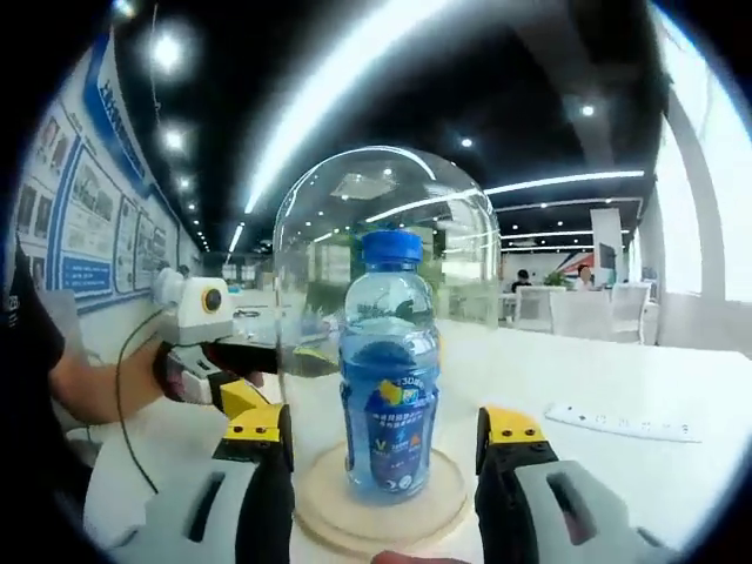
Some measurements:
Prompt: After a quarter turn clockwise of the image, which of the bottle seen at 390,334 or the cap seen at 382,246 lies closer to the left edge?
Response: the bottle

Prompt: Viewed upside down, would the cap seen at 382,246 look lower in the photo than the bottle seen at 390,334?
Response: yes

